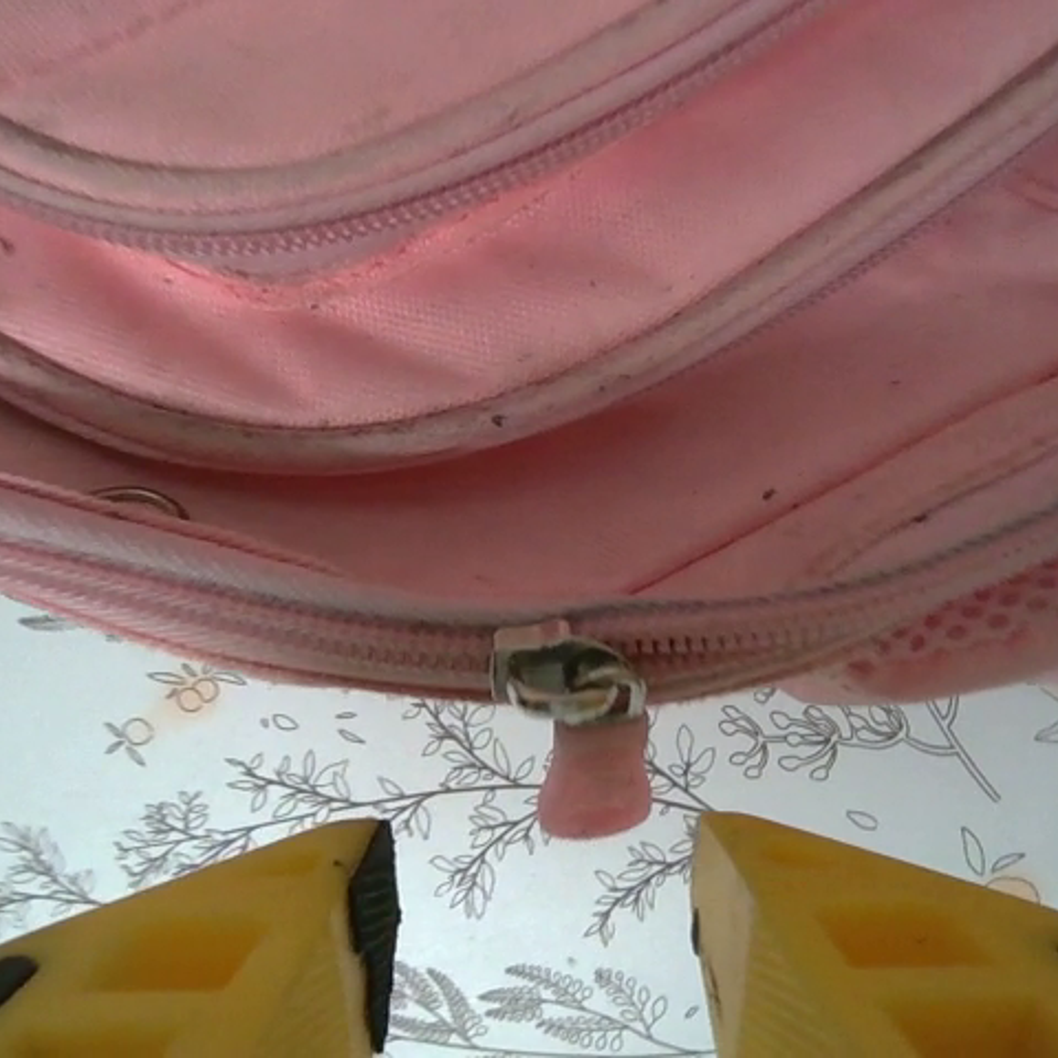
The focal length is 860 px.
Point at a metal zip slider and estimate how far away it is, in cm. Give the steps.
Pixel: (556, 673)
Opposite edges: (492, 673), (635, 673)
Size in the image = 635 - 492 = 143 px
True size ≈ 1.7 cm
Depth = focal length · true size / size in the image = 860 · 1.7 / 143 = 10.2 cm
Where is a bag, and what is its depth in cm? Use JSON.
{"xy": [565, 362], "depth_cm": 12.7}
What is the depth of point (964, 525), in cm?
11.0
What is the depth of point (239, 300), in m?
0.127
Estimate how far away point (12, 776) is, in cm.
17.8
